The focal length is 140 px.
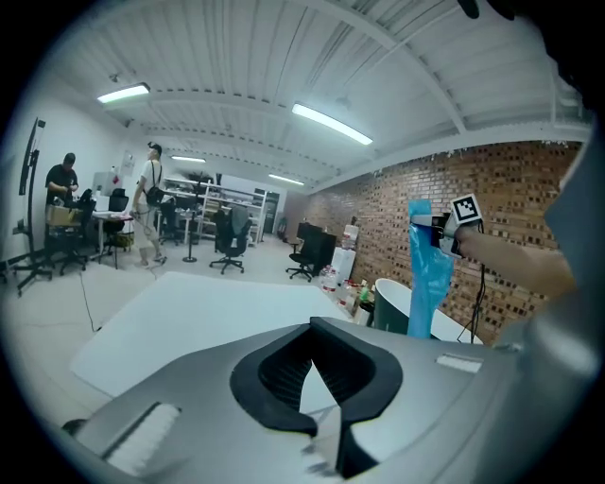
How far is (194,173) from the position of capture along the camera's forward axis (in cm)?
427.8

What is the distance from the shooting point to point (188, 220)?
315.3 centimetres

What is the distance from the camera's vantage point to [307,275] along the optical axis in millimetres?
2913

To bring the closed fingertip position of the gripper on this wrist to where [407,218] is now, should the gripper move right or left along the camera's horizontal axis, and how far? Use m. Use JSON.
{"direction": "right", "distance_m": 1.367}

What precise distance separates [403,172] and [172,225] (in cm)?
481.0

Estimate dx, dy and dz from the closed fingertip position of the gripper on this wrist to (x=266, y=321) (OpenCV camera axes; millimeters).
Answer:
(-138, 209, 324)

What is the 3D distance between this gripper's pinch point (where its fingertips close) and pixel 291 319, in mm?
436

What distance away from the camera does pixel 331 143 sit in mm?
2459

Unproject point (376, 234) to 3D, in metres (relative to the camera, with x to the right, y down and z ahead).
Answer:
(1.155, -0.142, 2.158)

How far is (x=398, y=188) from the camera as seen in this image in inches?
72.14

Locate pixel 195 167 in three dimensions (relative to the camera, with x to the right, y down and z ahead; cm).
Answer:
(-398.3, -275.9, 405.7)

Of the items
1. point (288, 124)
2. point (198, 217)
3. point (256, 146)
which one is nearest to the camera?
point (288, 124)

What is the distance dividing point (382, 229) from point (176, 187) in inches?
235.25

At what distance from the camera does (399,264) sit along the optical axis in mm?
1698

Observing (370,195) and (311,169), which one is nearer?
(370,195)

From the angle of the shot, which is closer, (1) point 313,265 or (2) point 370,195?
(2) point 370,195

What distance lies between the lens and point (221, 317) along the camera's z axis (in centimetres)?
39.3

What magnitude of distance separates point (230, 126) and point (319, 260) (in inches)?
134.44

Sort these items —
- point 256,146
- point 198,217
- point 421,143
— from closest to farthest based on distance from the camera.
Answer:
point 421,143 < point 256,146 < point 198,217

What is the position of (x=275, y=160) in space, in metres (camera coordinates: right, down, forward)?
(-0.850, -2.409, 3.720)

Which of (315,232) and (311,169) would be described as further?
(311,169)

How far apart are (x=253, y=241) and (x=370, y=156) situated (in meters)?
4.088

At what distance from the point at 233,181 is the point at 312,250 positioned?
4.018 metres

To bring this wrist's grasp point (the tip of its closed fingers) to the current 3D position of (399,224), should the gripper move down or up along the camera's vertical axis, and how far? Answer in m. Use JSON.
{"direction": "up", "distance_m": 0.322}

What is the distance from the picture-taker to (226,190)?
4274 millimetres

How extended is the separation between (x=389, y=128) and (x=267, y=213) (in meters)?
4.446

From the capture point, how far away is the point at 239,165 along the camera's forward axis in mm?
4207
